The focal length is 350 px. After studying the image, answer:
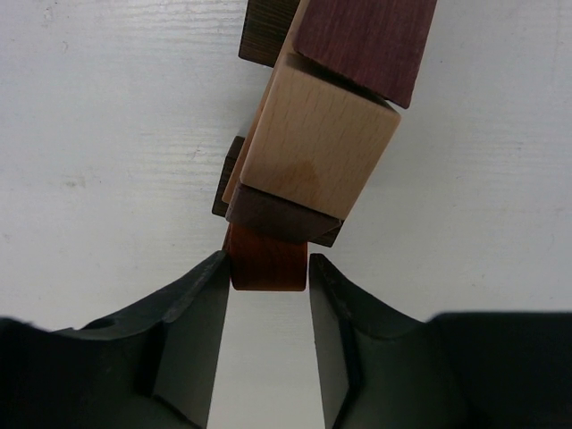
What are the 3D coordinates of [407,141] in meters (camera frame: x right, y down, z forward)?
(0.061, -0.039, 0.172)

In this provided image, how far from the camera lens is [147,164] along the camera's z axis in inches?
7.12

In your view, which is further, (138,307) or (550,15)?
(550,15)

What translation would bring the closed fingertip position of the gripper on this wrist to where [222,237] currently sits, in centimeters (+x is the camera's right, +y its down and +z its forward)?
(-2.9, -0.7, 5.3)

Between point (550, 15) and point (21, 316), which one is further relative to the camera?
point (21, 316)

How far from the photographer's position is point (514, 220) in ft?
0.632

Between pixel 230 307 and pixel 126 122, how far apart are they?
12.8 cm

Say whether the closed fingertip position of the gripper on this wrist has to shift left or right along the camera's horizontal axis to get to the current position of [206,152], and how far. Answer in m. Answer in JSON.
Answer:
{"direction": "left", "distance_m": 0.033}

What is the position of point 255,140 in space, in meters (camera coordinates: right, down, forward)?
(-0.006, -0.019, 0.082)

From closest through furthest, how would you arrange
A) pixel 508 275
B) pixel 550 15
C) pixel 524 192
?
pixel 550 15
pixel 524 192
pixel 508 275

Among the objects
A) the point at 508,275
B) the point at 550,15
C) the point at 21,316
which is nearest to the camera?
the point at 550,15

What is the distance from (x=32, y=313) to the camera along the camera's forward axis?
0.237 m

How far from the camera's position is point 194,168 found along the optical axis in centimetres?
18.1

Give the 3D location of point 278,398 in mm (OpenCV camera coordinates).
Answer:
(-3, 143, 279)

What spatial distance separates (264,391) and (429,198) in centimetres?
19.5

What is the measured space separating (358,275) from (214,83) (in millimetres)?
136

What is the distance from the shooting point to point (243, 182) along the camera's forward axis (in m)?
0.088

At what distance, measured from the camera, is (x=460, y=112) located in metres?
0.164

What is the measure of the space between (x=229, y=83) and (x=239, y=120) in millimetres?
17

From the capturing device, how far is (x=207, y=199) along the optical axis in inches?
7.49

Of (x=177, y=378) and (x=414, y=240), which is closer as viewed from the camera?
(x=177, y=378)

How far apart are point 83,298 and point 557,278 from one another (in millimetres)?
301

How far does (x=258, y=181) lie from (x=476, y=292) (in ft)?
0.633

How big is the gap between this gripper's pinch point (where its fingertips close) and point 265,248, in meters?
0.017

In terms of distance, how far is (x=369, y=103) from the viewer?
0.077 m

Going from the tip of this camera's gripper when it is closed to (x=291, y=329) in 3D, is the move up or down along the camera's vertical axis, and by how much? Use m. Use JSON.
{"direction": "down", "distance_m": 0.058}

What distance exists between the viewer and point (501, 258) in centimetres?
20.6
